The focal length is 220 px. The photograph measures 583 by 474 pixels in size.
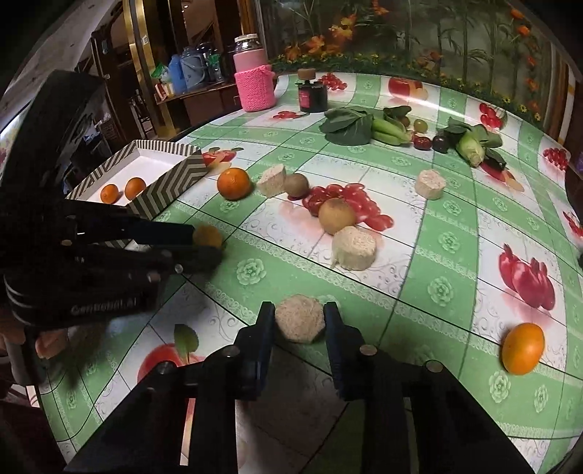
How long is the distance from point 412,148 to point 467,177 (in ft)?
0.287

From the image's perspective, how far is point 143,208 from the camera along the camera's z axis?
19.3 centimetres

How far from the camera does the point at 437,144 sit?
24.7 centimetres

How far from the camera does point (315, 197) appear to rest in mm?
188

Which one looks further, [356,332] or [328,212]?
[328,212]

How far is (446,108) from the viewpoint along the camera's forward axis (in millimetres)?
320

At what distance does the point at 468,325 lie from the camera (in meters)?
0.111

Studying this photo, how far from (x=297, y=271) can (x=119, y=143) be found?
418.1cm

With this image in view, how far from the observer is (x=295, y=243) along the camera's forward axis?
0.169m

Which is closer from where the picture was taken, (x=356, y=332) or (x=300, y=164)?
(x=356, y=332)

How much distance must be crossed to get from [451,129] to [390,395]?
34.7cm

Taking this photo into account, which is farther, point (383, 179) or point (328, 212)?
point (383, 179)

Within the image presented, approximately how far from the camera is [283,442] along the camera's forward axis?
0.084 metres

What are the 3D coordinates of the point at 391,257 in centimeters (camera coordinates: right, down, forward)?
(6.7, 0.5, 15.1)

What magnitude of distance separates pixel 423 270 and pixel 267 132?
0.304 m

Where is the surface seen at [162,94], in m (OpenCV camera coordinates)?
(-1.172, -1.361, 1.327)

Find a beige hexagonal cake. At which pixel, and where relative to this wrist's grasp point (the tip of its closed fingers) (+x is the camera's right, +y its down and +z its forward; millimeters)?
[300,323], offset (0, 0, -21)

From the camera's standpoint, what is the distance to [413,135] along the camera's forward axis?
0.264 m
